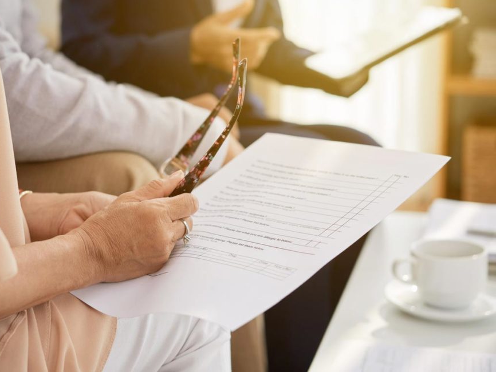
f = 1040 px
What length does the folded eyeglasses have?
14.4 centimetres.
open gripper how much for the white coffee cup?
9.7 centimetres.
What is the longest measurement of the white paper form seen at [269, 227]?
31.7 centimetres.
